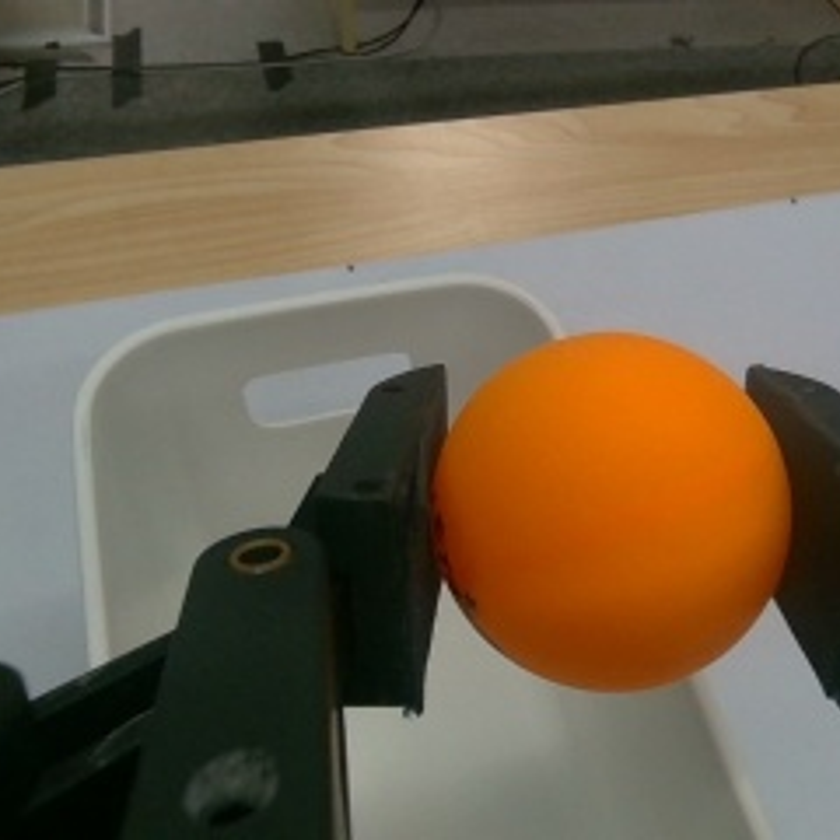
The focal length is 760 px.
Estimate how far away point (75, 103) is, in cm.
136.0
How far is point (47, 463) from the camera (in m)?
0.236
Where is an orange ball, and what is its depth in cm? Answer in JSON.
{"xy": [614, 491], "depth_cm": 7.9}
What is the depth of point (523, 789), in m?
0.204
